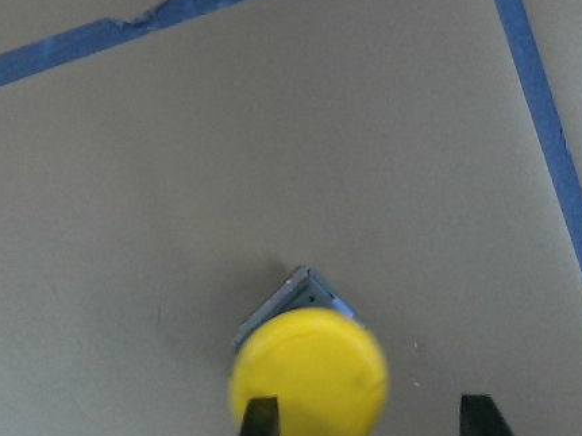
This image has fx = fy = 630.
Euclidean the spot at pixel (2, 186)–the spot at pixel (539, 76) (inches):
7.7
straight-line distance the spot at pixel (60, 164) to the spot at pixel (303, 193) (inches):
3.4
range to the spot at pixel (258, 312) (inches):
9.0
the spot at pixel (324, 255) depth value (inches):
9.0
